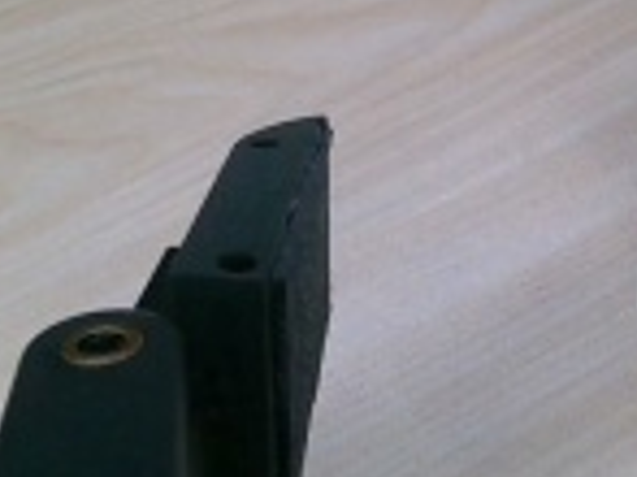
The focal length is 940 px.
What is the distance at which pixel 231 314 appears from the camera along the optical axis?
81 mm

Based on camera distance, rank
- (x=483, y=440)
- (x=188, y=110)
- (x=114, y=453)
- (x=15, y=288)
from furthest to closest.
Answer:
(x=188, y=110) > (x=15, y=288) > (x=483, y=440) > (x=114, y=453)

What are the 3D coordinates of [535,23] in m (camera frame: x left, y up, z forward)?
(-0.055, 0.055, 0.232)

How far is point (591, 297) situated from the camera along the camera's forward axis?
0.19 m

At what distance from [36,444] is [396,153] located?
150 mm

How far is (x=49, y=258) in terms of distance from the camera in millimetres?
195

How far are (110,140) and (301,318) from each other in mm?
132

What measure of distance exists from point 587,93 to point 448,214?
0.05 meters

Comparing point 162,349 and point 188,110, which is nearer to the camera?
point 162,349

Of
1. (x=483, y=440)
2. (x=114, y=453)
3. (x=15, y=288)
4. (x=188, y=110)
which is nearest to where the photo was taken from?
(x=114, y=453)

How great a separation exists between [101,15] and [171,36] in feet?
0.06

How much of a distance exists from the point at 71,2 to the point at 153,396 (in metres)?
0.19

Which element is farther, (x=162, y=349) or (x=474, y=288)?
(x=474, y=288)

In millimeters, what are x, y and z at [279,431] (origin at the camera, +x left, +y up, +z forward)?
(3, -17, 86)

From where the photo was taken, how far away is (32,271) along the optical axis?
19.3 centimetres

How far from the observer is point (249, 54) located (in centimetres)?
22.7

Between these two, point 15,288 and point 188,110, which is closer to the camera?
point 15,288

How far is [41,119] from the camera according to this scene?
21.6 centimetres

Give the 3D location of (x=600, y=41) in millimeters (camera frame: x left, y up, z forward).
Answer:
(-71, 50, 229)

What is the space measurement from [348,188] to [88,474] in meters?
0.14

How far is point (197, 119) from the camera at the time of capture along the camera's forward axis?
21.5 centimetres

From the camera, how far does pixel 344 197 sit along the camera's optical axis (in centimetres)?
20.2

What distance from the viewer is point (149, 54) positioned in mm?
227
